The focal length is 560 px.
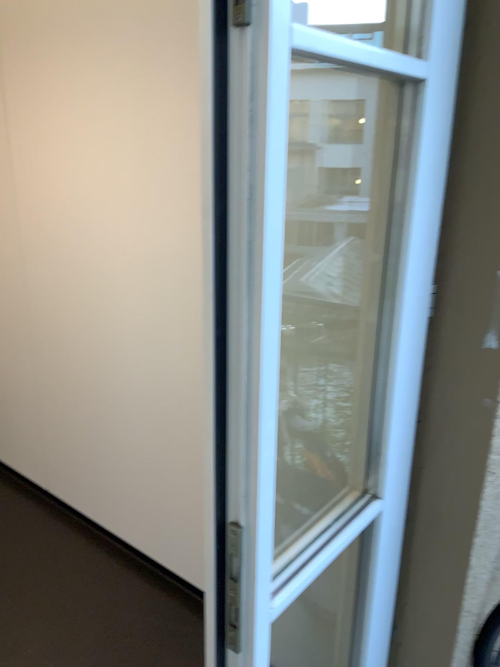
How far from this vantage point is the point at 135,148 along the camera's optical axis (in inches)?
67.0

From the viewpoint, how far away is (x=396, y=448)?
1165 mm

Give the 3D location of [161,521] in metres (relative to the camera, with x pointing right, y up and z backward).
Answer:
(-0.33, -0.74, -2.10)

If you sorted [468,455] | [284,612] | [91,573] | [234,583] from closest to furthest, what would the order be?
[234,583] < [468,455] < [284,612] < [91,573]

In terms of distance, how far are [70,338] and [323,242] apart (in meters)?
1.25

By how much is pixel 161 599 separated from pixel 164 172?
60.6 inches

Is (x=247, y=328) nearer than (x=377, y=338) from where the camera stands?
Yes

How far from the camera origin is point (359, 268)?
1166mm

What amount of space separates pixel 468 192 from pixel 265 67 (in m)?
0.59

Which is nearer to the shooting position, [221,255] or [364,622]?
[221,255]

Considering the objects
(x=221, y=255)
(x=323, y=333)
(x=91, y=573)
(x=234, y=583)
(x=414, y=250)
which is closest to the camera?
(x=221, y=255)

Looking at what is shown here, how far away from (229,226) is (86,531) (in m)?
2.17

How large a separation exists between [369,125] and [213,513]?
2.22ft

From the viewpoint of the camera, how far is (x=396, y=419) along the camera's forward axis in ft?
3.71

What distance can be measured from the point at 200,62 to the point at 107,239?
1362mm

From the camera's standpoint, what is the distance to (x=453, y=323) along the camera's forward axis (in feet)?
3.60

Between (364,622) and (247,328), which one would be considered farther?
(364,622)

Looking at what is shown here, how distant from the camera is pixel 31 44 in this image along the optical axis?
1.90m

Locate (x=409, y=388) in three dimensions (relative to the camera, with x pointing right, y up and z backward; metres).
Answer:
(0.32, -0.12, -1.11)

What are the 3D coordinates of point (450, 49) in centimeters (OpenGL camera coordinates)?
(32, 44, -88)

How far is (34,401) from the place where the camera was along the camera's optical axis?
2480 millimetres

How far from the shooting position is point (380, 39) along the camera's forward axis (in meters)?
0.96

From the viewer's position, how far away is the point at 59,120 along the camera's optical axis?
1.89m
